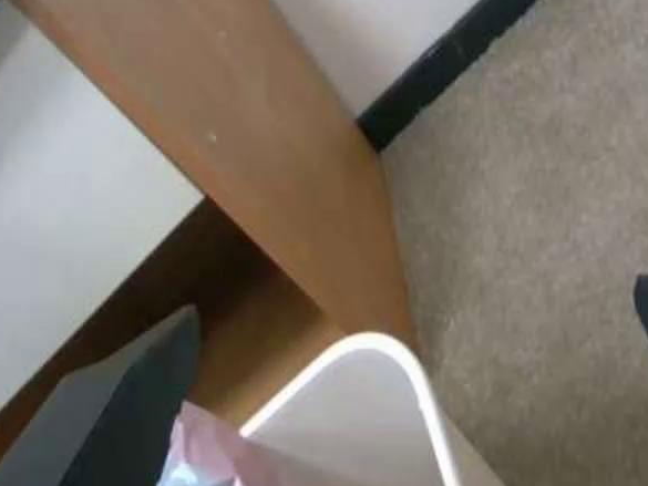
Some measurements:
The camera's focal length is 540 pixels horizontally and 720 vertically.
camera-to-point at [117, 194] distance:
0.387 m.
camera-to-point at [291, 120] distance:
0.556 m.
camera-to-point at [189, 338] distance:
0.125 m.
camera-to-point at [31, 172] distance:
0.371 m.
